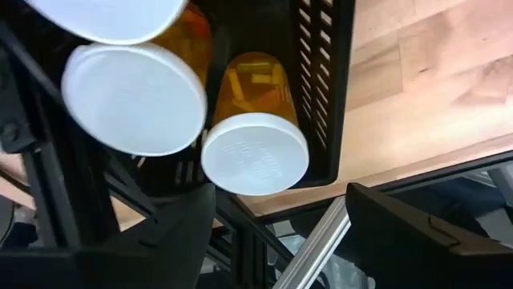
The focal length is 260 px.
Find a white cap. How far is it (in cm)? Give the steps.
Pixel: (255, 147)
Opposite edges: (202, 154), (308, 154)
Apparent size = 308 - 202 = 106 px
Real size ≈ 4.3 cm
Distance = focal length × real size / apparent size = 260 × 4.3 / 106 = 10.5 cm
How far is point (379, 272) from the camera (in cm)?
8.4
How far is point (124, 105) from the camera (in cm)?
9.4
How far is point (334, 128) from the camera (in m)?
0.119
